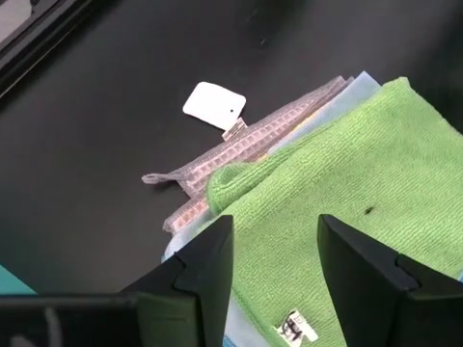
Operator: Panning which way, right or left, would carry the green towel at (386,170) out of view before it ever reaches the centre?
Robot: left
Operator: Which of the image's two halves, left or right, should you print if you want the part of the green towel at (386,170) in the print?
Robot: right
